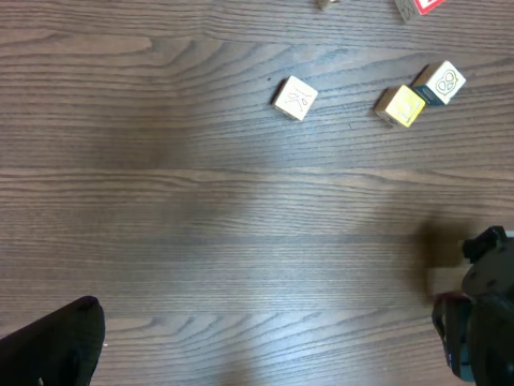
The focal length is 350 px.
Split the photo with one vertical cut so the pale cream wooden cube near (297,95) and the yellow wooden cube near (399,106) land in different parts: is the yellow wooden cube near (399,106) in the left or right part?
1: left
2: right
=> 2
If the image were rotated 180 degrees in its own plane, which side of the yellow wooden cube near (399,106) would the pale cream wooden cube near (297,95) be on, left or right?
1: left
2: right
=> 2
